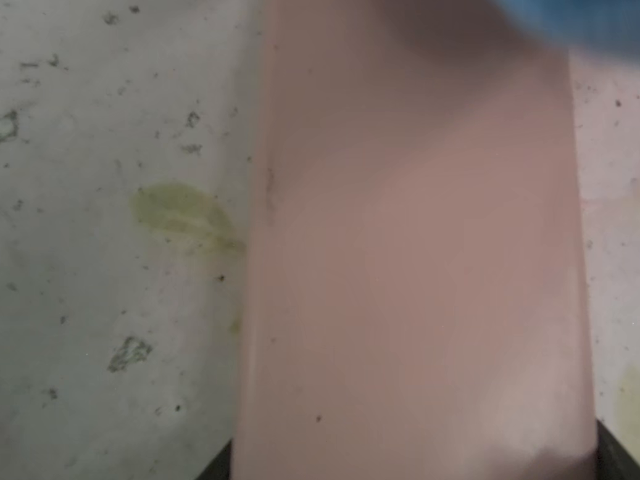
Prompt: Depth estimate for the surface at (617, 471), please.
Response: about 7.4 centimeters

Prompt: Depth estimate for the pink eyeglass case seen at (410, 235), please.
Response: about 8.0 centimeters

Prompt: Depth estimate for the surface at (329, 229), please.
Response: about 8.3 centimeters

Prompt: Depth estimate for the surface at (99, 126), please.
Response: about 12.3 centimeters

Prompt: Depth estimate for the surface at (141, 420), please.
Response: about 11.1 centimeters

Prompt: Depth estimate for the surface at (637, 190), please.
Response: about 10.7 centimeters

